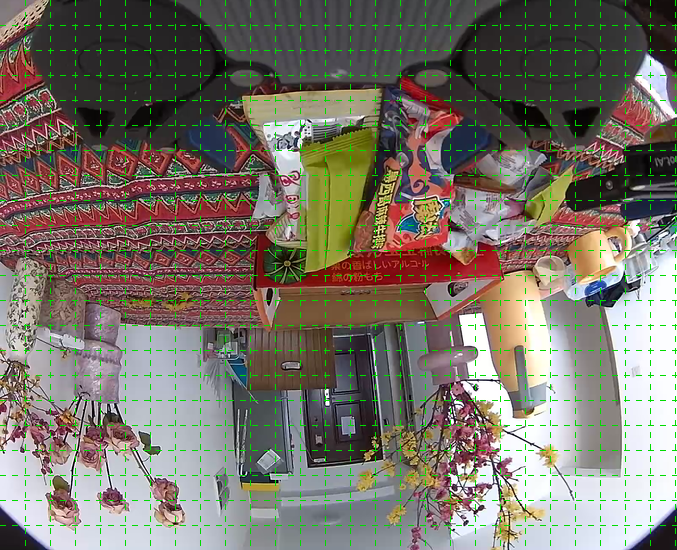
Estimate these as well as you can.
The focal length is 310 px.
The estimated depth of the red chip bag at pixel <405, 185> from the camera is 23 centimeters.
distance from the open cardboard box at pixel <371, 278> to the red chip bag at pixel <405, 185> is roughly 15 centimeters
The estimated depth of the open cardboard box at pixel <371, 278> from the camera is 36 centimeters.
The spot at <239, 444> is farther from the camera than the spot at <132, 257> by 219 centimeters.
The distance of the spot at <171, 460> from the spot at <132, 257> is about 136 centimeters.
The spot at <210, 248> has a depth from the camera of 39 centimeters.
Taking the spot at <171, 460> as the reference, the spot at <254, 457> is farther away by 143 centimeters.
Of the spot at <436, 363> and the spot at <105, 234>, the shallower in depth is the spot at <105, 234>.
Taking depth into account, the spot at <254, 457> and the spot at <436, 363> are 285 centimeters apart.
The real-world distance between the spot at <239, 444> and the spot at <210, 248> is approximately 307 centimeters.
